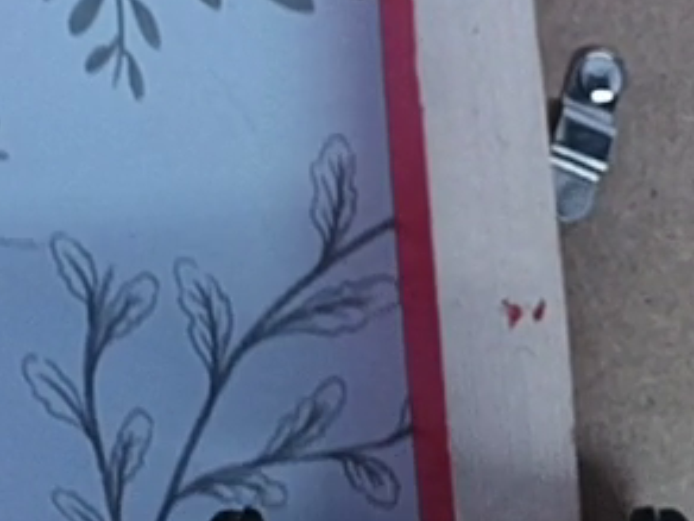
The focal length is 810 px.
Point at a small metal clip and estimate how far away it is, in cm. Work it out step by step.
Location: (597, 74)
Edge pixels: (570, 223), (597, 49)
Size in pixels = sqrt((597 - 570)^2 + (223 - 49)^2) = 176 px
Real size ≈ 2.7 cm
Depth = focal length * real size / size in pixels = 810 * 2.7 / 176 = 12.4 cm
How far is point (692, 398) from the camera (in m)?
0.11
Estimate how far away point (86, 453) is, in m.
0.09
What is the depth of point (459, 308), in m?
0.10
